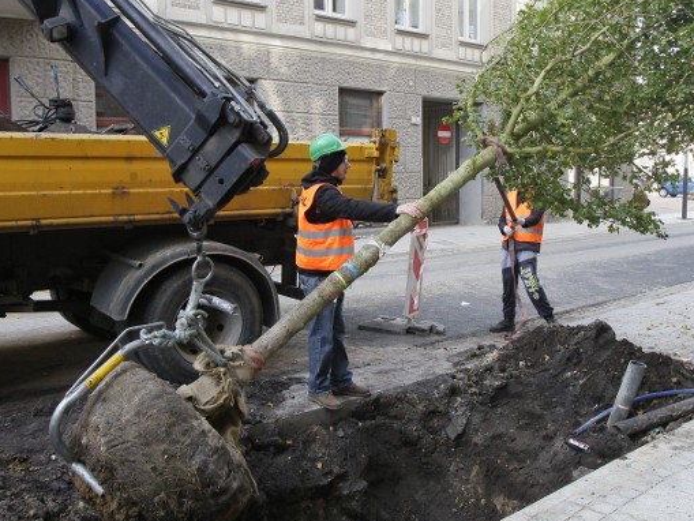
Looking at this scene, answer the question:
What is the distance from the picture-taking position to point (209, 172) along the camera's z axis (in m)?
3.10

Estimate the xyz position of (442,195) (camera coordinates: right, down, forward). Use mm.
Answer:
(582, -396, 4289)

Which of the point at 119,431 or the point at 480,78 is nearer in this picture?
the point at 119,431

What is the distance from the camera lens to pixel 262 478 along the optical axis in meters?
3.74

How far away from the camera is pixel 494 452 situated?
4193 mm

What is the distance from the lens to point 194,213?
10.2ft

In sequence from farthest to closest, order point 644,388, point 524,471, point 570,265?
1. point 570,265
2. point 644,388
3. point 524,471

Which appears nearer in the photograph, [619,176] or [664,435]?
[664,435]

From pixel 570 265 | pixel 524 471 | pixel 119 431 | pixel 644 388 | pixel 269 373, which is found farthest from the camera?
pixel 570 265

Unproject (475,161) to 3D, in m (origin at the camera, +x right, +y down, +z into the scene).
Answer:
(0.82, -0.63, 4.48)

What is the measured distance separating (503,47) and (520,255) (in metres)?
2.48

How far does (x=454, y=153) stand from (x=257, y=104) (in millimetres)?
18023

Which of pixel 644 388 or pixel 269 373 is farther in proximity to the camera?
pixel 269 373

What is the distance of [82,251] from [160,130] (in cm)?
271

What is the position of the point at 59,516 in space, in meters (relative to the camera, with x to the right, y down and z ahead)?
(-1.19, 1.06, 3.00)

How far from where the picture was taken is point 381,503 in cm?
392

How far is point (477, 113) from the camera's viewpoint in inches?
198

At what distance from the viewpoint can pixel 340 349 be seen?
16.3 ft

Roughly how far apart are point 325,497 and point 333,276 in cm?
117

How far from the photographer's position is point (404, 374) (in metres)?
5.71

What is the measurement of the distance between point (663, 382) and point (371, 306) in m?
4.42

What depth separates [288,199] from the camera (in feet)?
20.6

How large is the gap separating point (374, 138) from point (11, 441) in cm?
433
